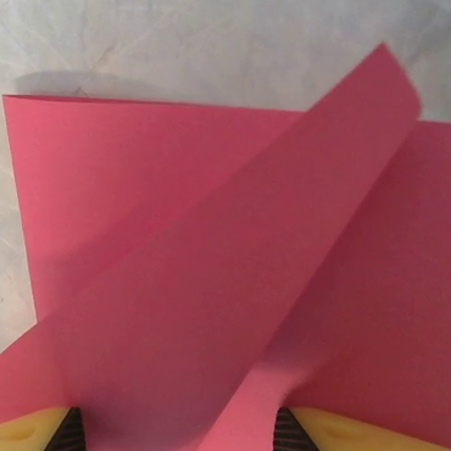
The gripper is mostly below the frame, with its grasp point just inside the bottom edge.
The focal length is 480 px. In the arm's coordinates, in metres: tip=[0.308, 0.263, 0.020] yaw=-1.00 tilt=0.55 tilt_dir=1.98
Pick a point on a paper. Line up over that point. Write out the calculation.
Paper: pixel (217, 282)
Where the gripper would land: (179, 431)
Gap right in the image ≈ 0.007 m
Gap up in the image ≈ 0.033 m
Image right, in the arm's axes = (cos(yaw), sin(yaw)) = (cos(-1.00), sin(-1.00)) = (0.540, -0.841)
Image up, in the arm's axes = (-sin(yaw), cos(yaw)) = (0.841, 0.540)
Move = gap right * image right + gap up * image up = 0.007 * (0.540, -0.841) + 0.033 * (0.841, 0.540) = (0.032, 0.012) m
Goal = tip + move = (0.308, 0.263) + (0.032, 0.012) = (0.340, 0.275) m
Length of the move = sqrt(0.032^2 + 0.012^2) = 0.034 m
Lined up before the move (within 0.02 m)? 0.034 >= 0.02, so no
